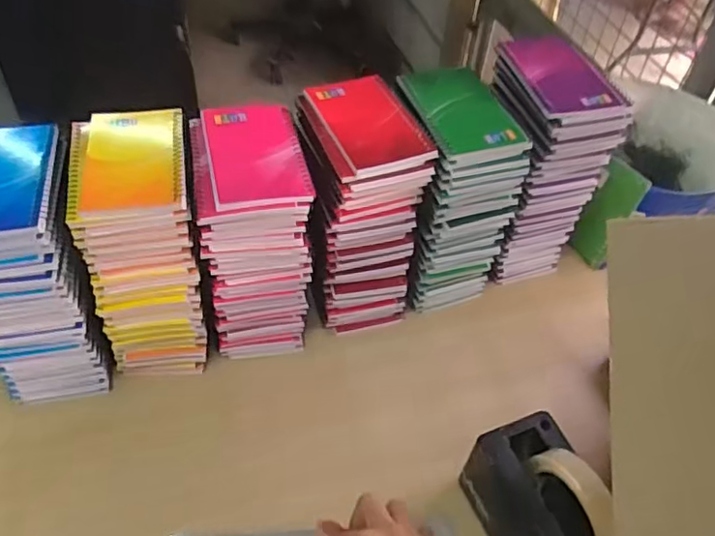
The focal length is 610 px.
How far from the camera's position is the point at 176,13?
2.109 meters

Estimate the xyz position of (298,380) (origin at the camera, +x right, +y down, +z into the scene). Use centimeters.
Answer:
(-6.3, 12.0, 65.2)

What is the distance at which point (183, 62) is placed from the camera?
7.205ft

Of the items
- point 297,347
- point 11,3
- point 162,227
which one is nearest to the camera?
point 162,227

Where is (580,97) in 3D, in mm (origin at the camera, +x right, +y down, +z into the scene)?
(219, -168, 609)

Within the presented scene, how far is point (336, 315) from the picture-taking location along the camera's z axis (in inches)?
27.34

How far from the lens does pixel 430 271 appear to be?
689 mm

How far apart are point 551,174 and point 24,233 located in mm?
504

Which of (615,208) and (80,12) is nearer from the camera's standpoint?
(615,208)

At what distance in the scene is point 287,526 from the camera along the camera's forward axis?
55.9 centimetres

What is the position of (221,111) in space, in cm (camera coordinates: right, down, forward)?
(-13.0, -14.9, 58.1)

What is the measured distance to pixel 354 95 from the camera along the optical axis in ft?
2.018

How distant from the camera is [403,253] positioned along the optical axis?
645 mm

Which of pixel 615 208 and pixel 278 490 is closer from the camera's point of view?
pixel 278 490

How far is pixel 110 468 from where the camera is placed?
57.9cm

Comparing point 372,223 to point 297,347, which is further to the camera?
point 297,347

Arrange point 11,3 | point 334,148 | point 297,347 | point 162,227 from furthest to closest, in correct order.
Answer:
1. point 11,3
2. point 297,347
3. point 334,148
4. point 162,227

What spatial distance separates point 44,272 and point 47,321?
0.073m

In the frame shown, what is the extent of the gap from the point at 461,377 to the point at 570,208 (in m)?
0.235

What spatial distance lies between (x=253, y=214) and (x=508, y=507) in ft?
1.070

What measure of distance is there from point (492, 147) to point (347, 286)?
208mm

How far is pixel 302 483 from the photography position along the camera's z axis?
584mm

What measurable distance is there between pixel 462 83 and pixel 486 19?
5.438 feet
